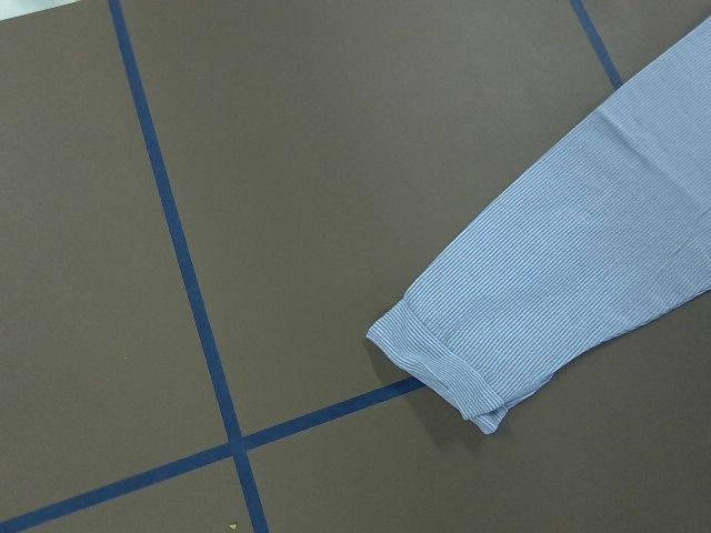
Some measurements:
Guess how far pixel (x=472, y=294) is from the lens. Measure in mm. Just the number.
399
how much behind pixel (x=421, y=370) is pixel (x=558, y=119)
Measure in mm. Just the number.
75
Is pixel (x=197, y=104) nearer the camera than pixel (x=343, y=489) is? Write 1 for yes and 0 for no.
0
